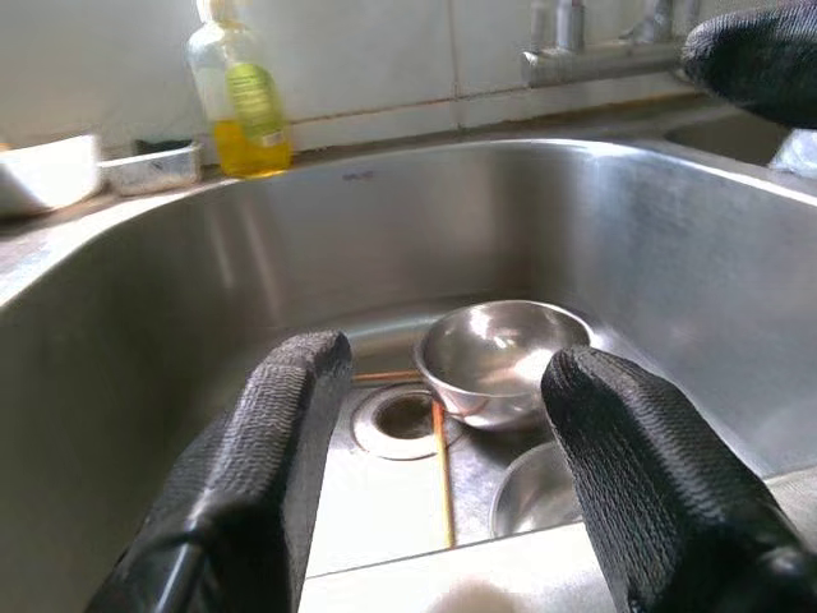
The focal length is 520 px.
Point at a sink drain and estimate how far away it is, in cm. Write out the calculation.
Location: (392, 424)
Opposite edges: (352, 426), (432, 420)
Span in pixels = √((432 − 352)² + (426 − 420)²) = 80 px
Physical span ≈ 7.6 cm
Depth = focal length × physical span / span in pixels = 520 × 7.6 / 80 = 49.4 cm
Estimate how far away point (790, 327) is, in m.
0.31
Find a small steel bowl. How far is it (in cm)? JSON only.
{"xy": [483, 356], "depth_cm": 48.5}
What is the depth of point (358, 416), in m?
0.50
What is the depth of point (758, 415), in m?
0.33
